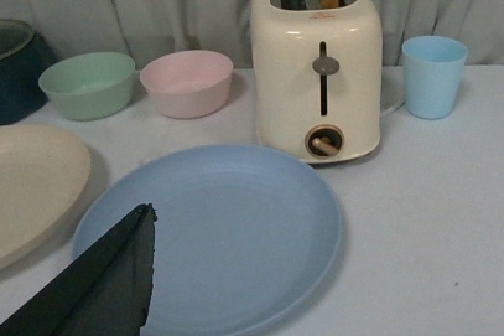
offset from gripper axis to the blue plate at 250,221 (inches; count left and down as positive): [2.0, 10.1]
